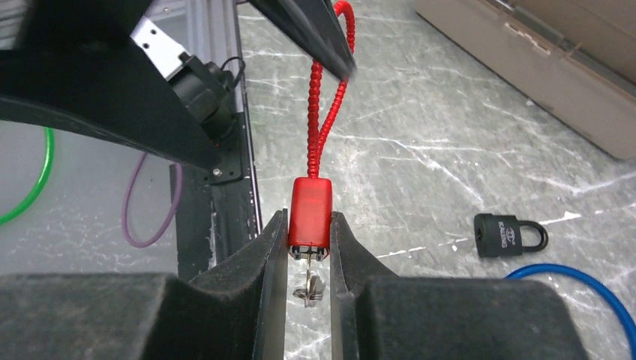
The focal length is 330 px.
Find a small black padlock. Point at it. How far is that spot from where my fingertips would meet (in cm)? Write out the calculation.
Where the fingertips would meet: pixel (311, 219), depth ≈ 14.9 cm
Small black padlock: pixel (497, 228), depth ≈ 41.4 cm
Forward = object depth - fingertip depth = 41.4 - 14.9 = 26.5 cm
Right of the fingertips ≈ 22.8 cm
Down from the fingertips ≈ 4.5 cm
Total distance = √(forward² + right² + down²) = √(26.5² + 22.8² + 4.5²) = 35.2 cm
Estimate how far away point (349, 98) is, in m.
0.526
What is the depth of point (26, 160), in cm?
53.8
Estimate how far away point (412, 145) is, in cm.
49.0
